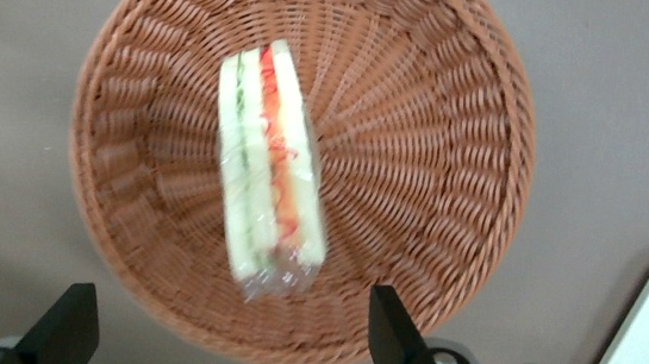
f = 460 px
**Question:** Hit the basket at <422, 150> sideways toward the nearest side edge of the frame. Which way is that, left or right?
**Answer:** right

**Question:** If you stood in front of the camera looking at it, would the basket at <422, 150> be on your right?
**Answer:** no

